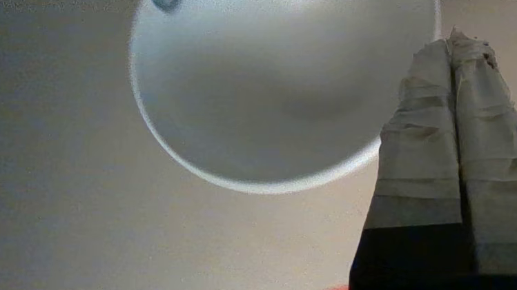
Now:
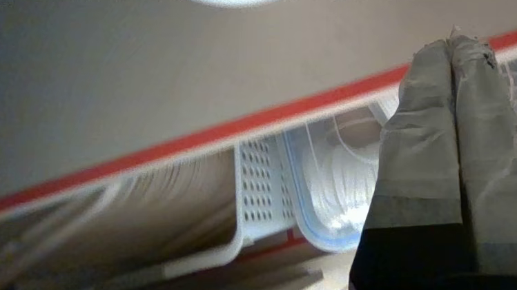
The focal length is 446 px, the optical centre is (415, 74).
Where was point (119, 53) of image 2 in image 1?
[135, 197]
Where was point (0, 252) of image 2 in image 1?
out of view
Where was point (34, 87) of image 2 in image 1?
[29, 238]
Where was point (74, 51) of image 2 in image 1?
[79, 191]
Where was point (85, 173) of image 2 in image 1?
out of view
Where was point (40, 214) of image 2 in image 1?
out of view
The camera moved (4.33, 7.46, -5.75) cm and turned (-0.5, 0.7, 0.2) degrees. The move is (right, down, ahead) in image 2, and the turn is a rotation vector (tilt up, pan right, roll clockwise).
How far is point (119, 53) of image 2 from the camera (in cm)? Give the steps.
Same point in image 1: (135, 197)
Lens distortion: small
Corrected for the turn = (135, 197) rotated by (0.5, -0.7, -0.2) degrees = (128, 195)
Disparity in y = 195 - 53 = 142 px
Pixels from centre = 195 - 74 = 121 px
Depth = (focal length · move down - pixels from centre · move ahead) / disparity = (446 · 7.46 - 121 · (-5.75)) / 142 = (3327.16 - (-695.75)) / 142 = 4022.91 / 142 = 28.3 cm
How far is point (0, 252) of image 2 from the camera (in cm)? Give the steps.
Same point in image 1: out of view, so can't triangulate
Estimated depth ≈ 34.4 cm
